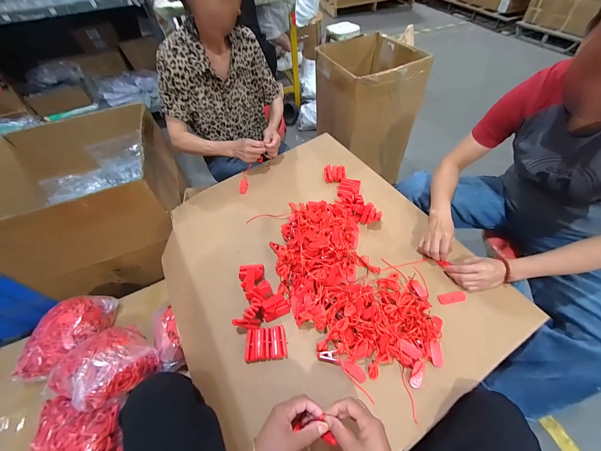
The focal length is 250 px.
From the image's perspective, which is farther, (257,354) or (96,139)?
(96,139)

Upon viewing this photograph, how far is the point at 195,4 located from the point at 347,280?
2.678ft

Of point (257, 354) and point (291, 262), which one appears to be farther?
point (291, 262)

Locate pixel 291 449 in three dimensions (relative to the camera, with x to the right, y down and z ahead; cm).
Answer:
(-1.3, 30.8, 34.9)

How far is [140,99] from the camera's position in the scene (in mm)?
1816

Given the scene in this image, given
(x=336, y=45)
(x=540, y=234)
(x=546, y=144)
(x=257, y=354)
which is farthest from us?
(x=336, y=45)

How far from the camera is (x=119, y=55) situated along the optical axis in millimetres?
1884

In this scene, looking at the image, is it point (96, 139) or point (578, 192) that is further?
point (96, 139)

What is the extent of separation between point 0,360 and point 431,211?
138.2 cm

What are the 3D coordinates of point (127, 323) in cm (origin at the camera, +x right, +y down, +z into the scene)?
(-56.5, 32.0, 82.8)

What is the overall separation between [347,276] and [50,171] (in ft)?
4.230

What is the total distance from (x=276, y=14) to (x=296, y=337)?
219.6 cm

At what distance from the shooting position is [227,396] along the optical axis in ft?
1.714

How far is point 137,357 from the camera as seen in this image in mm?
621

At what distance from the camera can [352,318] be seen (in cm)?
53.6

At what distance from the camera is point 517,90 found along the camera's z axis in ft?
1.917

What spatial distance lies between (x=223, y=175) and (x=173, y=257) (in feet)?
1.307

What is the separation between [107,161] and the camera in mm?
1187

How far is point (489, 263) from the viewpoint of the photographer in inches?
22.24

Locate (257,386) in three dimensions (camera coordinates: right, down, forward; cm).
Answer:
(-8.7, 32.5, 51.2)

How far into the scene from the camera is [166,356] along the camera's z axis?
0.657 metres

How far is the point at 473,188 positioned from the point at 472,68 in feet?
5.665

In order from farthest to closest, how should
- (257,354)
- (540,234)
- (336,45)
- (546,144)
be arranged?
1. (336,45)
2. (540,234)
3. (546,144)
4. (257,354)
